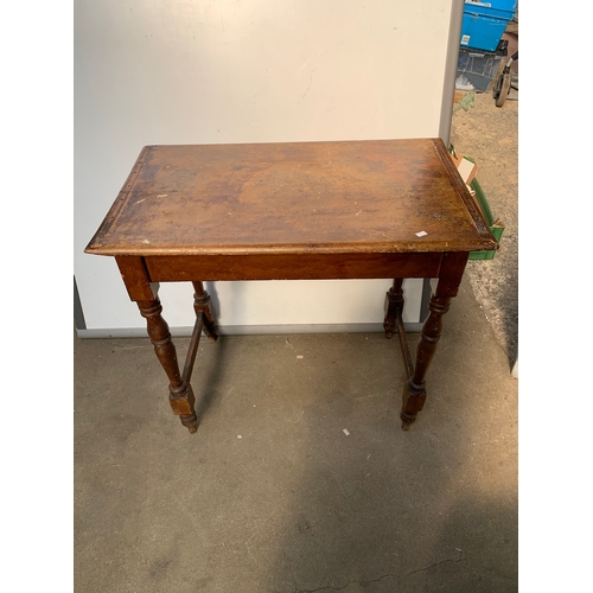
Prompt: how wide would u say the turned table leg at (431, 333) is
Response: 5 cm

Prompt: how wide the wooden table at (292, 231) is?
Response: 92 cm

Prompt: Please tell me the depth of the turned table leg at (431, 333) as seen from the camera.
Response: 171 cm

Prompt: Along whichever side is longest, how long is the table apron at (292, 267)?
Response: 67 cm

